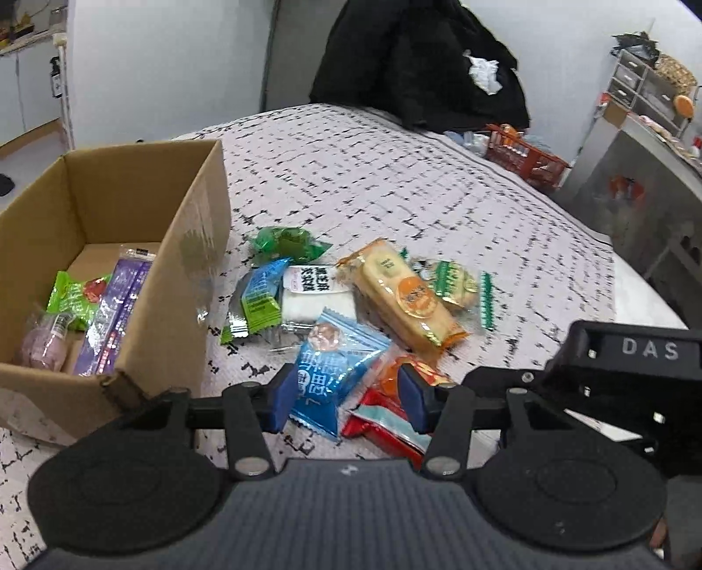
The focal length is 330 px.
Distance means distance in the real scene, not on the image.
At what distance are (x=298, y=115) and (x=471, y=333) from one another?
1.502 feet

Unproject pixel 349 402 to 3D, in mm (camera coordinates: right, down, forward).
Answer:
(1, 63, 182)

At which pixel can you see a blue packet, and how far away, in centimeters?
(334, 378), 16.8 centimeters

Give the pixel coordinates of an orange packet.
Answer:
(394, 373)

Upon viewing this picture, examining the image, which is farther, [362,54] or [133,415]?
[362,54]

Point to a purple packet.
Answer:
[119,306]

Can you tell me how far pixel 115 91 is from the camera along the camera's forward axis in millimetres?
819

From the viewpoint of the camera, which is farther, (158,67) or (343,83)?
(158,67)

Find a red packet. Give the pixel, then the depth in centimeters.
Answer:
(381, 420), 16.2 centimeters

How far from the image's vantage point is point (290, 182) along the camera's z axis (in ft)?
1.136

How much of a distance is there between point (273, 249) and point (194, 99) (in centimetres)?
135.7

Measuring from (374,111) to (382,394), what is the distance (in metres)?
0.550

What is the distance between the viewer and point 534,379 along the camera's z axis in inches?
4.44

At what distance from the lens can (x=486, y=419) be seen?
86mm

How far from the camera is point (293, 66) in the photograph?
117.8 cm

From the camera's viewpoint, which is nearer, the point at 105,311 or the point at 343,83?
the point at 105,311

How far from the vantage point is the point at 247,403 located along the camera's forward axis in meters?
0.086

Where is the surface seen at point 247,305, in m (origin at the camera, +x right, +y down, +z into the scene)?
(-0.062, 0.008, 0.195)

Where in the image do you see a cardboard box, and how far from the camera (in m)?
(188, 284), 0.145 m

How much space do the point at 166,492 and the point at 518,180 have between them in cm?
57.9

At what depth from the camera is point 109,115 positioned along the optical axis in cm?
87.0

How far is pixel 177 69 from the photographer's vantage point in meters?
0.964

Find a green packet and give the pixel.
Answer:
(75,293)
